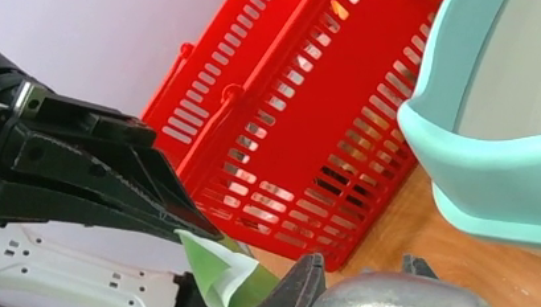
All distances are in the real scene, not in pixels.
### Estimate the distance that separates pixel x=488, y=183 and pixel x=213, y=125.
0.283 metres

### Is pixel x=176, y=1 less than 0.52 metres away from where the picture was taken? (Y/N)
N

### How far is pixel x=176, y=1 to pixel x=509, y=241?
0.654 metres

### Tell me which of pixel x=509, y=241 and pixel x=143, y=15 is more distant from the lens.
pixel x=143, y=15

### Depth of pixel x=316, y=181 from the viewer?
0.634 metres

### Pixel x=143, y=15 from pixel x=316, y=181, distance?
0.407 metres

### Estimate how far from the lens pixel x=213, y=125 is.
0.557 metres

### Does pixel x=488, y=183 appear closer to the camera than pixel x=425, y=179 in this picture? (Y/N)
Y

